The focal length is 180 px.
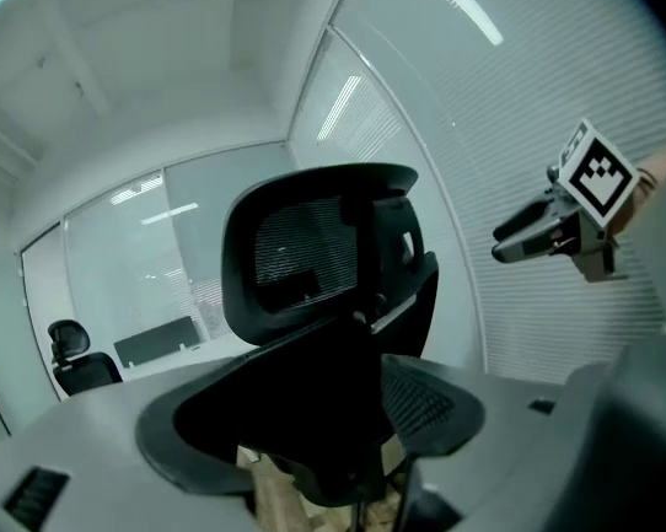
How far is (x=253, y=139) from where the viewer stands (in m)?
1.618

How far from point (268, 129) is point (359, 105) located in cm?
135.0

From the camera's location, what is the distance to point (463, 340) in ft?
2.618

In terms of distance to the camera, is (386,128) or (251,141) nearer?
(386,128)

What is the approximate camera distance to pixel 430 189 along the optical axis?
0.735m

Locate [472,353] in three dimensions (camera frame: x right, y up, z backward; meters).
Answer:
(0.701, -0.431, -0.765)

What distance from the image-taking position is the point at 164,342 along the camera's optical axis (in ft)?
3.595

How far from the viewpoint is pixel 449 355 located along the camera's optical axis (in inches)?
35.15

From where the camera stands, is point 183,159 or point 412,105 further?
point 183,159

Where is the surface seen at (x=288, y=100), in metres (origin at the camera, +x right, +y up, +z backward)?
(-0.408, 1.626, -1.419)

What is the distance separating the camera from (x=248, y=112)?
63.88 inches

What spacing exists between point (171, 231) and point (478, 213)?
6.655 ft

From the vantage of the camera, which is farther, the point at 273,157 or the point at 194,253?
the point at 273,157

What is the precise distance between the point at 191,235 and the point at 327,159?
1286 mm

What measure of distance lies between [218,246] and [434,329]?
168.8 centimetres

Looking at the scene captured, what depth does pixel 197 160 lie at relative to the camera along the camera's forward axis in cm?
137.5

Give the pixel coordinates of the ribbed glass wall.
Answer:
[514,111]

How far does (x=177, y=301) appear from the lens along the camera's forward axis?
1.210 m
